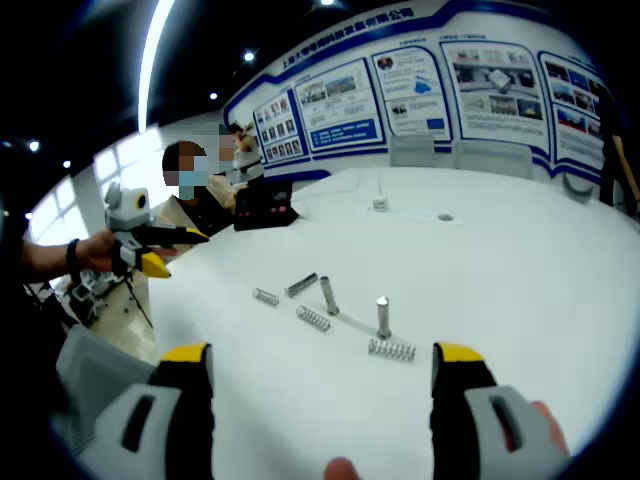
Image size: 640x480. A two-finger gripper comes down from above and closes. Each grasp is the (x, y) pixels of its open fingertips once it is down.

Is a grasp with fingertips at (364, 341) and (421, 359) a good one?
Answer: Yes

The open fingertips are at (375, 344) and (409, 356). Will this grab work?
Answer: No

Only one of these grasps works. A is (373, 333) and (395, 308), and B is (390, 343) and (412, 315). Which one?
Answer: A

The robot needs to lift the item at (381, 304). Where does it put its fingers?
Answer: [[360, 322], [406, 317]]

